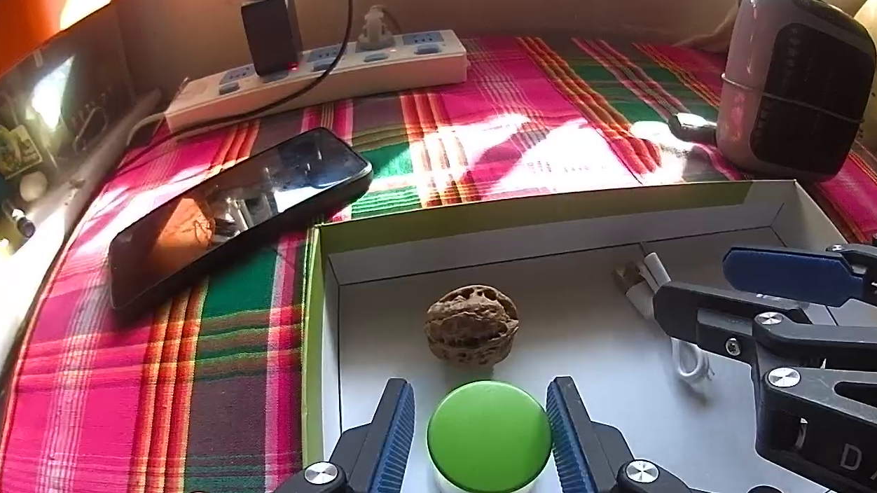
Input: Determine the physical width of the walnut.
Output: Probably around 30 mm.
Input: Identify whichever of the phone and the plaid cloth lies farther from the camera.
Output: The phone sits farther back.
Input: Could you tell me how far apart the plaid cloth located at (122, 421) and the walnut located at (472, 323) really are?
Output: approx 159 mm
